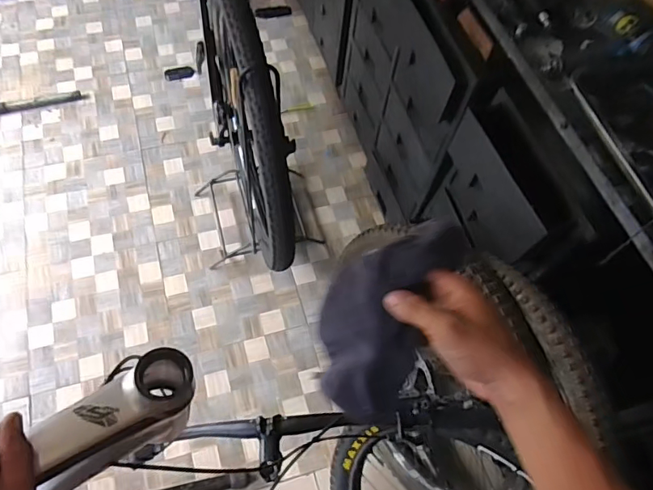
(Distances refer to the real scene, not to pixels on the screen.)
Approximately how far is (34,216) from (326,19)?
130.8 centimetres

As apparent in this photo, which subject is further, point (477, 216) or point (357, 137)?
point (357, 137)

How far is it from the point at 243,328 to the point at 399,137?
2.429 feet

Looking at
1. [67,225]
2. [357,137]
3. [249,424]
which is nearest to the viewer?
[249,424]

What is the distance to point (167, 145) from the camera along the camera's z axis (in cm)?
182.6

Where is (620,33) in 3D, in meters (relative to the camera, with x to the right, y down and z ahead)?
(0.559, -0.402, 0.966)

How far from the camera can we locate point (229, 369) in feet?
4.759

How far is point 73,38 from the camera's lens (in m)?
2.027

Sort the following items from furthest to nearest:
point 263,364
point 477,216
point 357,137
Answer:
point 357,137
point 263,364
point 477,216

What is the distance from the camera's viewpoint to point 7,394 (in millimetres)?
1366

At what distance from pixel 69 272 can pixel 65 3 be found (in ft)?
4.281

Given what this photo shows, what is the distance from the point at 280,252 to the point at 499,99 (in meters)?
0.573

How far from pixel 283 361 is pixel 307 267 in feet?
1.062

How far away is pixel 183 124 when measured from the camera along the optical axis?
187.4cm

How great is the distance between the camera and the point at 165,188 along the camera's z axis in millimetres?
1732

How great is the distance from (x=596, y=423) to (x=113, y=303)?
1292 mm

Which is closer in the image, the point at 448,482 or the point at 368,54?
the point at 448,482

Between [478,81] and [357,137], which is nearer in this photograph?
[478,81]

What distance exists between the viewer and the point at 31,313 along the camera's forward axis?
4.806 ft

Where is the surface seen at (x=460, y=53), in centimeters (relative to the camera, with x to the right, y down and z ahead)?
(28.6, -41.0, 108.0)

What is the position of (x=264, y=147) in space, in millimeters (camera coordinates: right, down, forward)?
(-124, -194, 993)

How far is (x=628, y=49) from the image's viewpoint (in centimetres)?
90.1

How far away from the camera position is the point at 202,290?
1.566 metres
